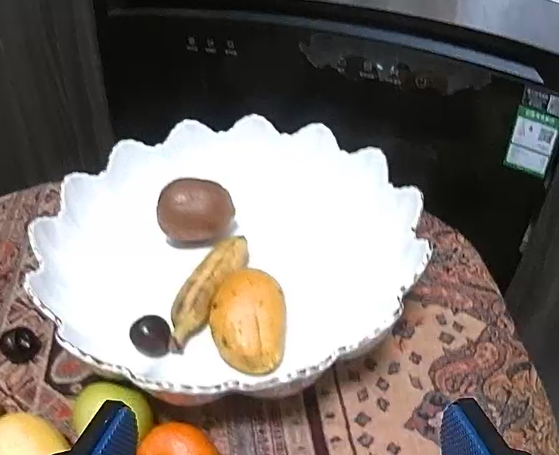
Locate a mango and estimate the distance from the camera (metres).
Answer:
[248, 319], 0.285 metres

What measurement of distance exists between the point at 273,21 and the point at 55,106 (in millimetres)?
360

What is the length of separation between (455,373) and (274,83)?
1.187ft

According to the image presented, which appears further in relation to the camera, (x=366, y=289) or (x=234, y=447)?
(x=366, y=289)

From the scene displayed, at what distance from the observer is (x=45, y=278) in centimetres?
28.7

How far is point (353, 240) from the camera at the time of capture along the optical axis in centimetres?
36.6

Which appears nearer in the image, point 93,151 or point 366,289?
point 366,289

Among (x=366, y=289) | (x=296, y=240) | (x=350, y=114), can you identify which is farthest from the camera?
(x=350, y=114)

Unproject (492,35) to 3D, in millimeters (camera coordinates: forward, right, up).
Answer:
(367, 190, 178)

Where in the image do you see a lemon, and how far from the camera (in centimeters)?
(21, 450), 20.0 centimeters

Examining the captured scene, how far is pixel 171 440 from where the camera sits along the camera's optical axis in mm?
220

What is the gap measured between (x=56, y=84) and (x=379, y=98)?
1.502ft

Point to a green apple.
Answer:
[133,401]

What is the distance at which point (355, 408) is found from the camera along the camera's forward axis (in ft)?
0.902

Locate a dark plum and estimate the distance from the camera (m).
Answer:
[150,335], 0.289 m

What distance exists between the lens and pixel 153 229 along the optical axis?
0.392 metres

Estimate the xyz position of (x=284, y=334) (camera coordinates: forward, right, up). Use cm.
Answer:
(29.6, 0.3, -6.9)

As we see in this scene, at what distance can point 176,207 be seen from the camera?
36.3cm

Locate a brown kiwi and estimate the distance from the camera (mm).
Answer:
[195,210], 363 mm

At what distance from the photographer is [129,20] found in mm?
549

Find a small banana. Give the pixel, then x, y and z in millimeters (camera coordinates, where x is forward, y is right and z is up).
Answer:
(209,278), at (319, -48, -35)

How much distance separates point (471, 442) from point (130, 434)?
0.084m

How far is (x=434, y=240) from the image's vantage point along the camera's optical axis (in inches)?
15.80
